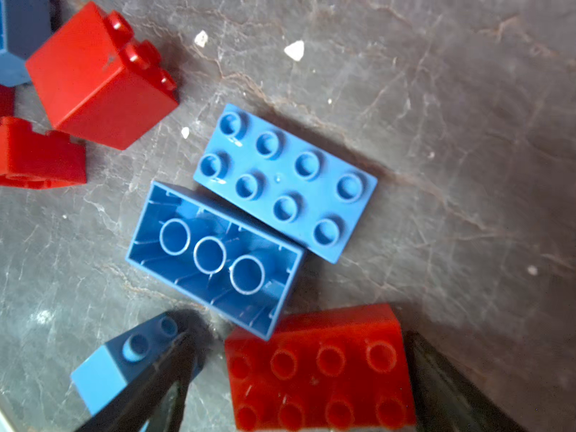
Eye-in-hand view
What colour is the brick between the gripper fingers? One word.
Red
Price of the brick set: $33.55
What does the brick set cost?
$33.55
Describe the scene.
Several toy building bricks lie scattered on a worn, cracked surface with a few pale specks. Some stand upright while others are tipped over, and two dark gripper fingers reach in from the bottom edge.
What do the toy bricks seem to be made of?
They seem to be made of hard, glossy plastic.
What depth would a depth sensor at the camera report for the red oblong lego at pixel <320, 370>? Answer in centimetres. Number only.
8.3
